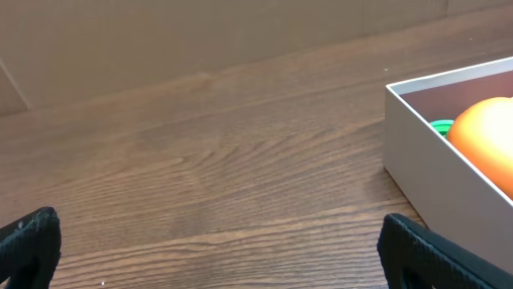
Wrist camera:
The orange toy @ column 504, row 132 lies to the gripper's right.
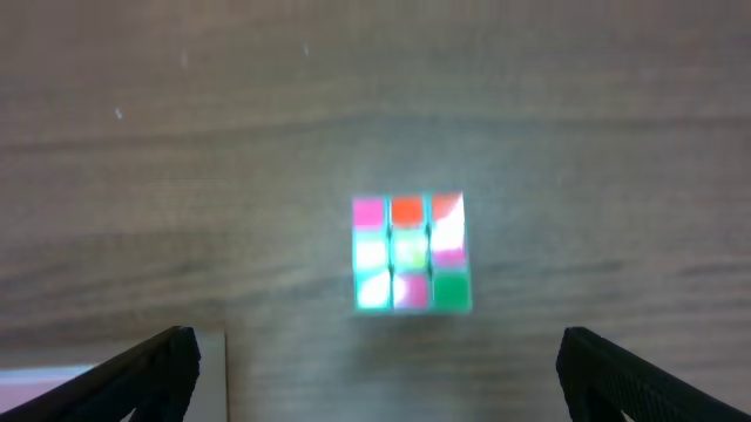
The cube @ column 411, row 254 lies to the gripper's right.
